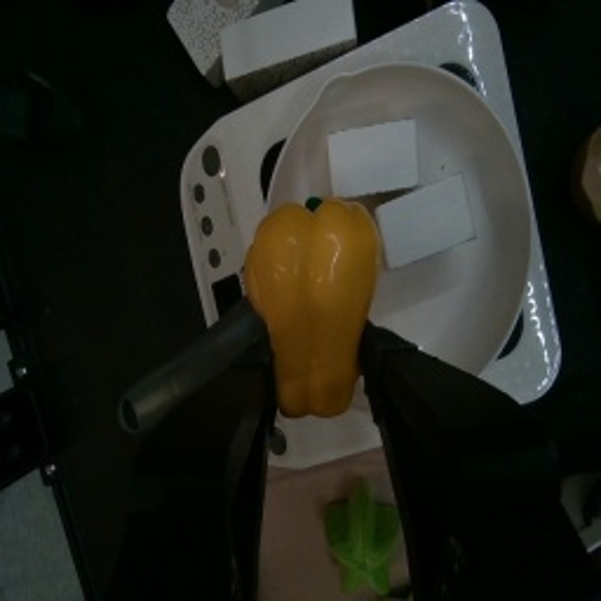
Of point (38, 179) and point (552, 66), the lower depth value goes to point (552, 66).
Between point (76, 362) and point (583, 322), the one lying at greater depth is point (76, 362).
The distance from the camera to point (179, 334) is 0.29 metres.
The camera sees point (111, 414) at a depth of 0.31 metres.
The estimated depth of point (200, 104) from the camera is 0.28 metres.
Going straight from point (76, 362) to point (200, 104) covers 0.20 metres.
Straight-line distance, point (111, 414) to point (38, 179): 0.16 metres.
